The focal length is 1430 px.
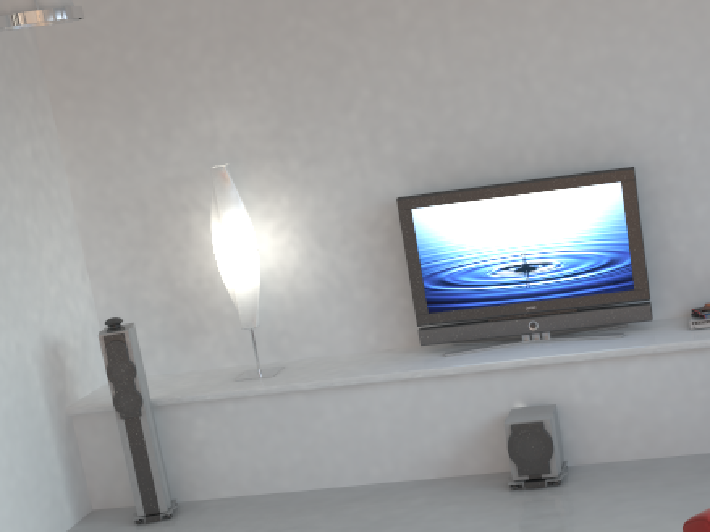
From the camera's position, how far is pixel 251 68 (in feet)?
28.1

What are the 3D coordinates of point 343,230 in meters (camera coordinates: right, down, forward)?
(-0.06, -0.21, 8.61)

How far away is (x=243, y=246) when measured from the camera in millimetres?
8397

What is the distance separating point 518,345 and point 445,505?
3.63ft

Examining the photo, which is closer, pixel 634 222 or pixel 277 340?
pixel 634 222

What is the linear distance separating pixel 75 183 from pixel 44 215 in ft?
1.36

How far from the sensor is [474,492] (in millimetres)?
7731

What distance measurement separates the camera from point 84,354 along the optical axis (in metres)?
8.87

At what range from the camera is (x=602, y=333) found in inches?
316

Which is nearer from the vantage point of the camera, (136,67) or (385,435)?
(385,435)

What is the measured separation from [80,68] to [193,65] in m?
0.70

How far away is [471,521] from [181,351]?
252cm

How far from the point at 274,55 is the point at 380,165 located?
88 cm

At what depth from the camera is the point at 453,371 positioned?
791 centimetres

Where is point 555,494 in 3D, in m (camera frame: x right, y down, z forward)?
(1.06, 1.20, 7.46)

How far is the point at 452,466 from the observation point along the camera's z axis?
8.07m

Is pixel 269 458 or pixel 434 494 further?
pixel 269 458

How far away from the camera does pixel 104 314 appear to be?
909 cm

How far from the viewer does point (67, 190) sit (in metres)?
8.96

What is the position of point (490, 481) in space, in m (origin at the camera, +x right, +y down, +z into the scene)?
(0.75, 1.19, 7.88)

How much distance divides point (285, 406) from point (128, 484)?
1.12m
